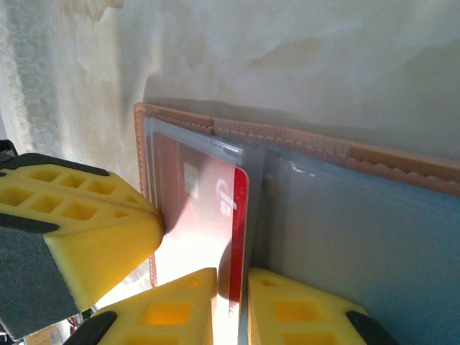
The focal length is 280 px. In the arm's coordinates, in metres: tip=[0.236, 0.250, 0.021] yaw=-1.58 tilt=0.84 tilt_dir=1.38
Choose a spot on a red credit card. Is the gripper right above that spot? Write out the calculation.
Red credit card: at (200, 190)
Where the gripper would land: (234, 281)
Error right in the image ≈ -0.022 m
Error up in the image ≈ 0.026 m
Image right, in the arm's axes = (cos(yaw), sin(yaw)) = (cos(-1.58), sin(-1.58)) = (-0.009, -1.000)
Image up, in the arm's axes = (-sin(yaw), cos(yaw)) = (1.000, -0.009)
Move = error right · image right + error up · image up = -0.022 · (-0.009, -1.000) + 0.026 · (1.000, -0.009) = (0.026, 0.022) m
New position = tip + move = (0.236, 0.250) + (0.026, 0.022) = (0.262, 0.272) m
Length of the move = √(0.026² + 0.022²) = 0.034 m
Lined up (within 0.02 m)? 0.034 ≥ 0.02, so no
